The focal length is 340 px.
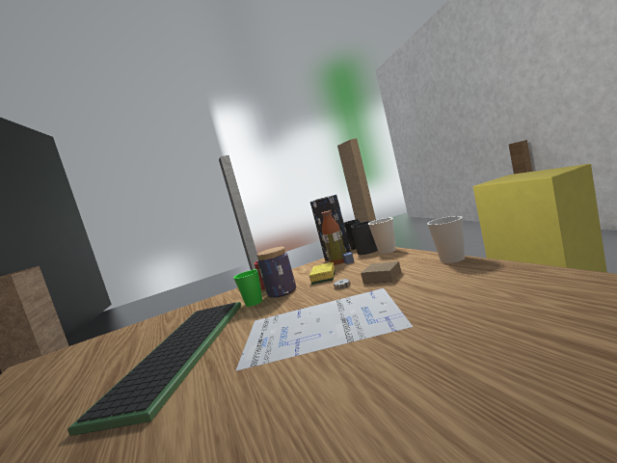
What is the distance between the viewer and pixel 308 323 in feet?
2.20

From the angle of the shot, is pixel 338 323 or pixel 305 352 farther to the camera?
pixel 338 323

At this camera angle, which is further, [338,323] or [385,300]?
[385,300]

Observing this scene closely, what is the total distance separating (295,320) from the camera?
70.1 cm

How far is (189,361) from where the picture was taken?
605 millimetres

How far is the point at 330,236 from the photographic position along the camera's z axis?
1058 mm

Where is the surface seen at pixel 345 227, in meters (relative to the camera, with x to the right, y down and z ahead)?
(0.132, -0.015, 1.209)

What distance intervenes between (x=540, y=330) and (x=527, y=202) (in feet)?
5.84

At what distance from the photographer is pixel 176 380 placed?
55.0 cm

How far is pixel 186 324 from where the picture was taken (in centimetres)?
81.0

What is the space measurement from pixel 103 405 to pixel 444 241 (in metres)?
0.73

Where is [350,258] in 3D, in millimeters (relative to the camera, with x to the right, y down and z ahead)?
(129, 81, 1043)

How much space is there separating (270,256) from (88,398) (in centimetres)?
46.2

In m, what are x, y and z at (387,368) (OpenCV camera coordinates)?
(0.105, 0.183, 0.452)

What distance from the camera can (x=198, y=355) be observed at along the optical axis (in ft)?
2.07

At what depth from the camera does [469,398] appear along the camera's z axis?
1.183ft

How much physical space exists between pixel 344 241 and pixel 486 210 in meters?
1.48

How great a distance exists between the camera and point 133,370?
0.62m

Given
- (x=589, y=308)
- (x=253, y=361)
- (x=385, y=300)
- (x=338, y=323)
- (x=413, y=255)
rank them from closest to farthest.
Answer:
(x=589, y=308), (x=253, y=361), (x=338, y=323), (x=385, y=300), (x=413, y=255)

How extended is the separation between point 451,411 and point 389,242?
28.15 inches

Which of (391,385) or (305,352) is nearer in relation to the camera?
(391,385)

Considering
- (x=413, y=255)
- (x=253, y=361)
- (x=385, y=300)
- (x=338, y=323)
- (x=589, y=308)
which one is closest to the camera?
(x=589, y=308)

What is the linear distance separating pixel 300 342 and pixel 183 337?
0.29m
